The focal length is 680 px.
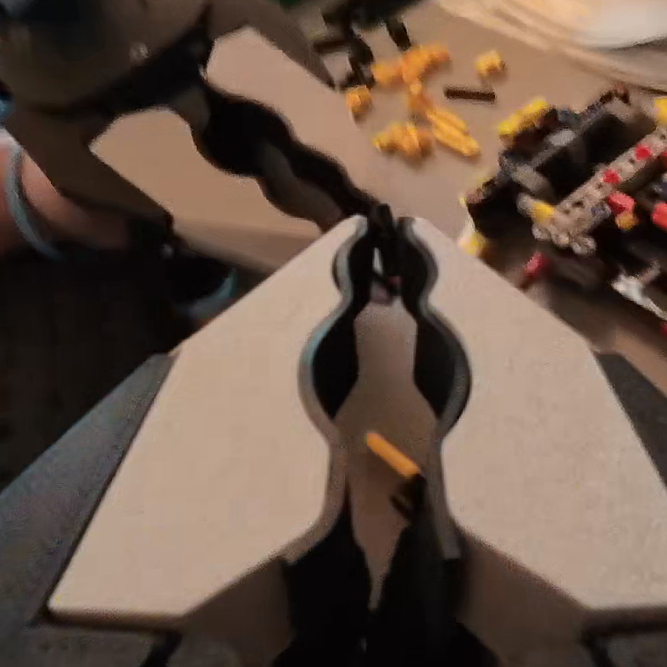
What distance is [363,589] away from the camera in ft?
0.654

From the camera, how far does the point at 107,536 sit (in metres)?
0.074

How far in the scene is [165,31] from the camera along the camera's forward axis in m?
0.219

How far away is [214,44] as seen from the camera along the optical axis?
22.0 cm

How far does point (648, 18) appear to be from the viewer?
1.045 ft

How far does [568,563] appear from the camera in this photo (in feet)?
0.221

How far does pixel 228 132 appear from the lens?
0.222m

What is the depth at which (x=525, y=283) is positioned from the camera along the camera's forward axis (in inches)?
9.12

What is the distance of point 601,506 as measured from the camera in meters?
0.073
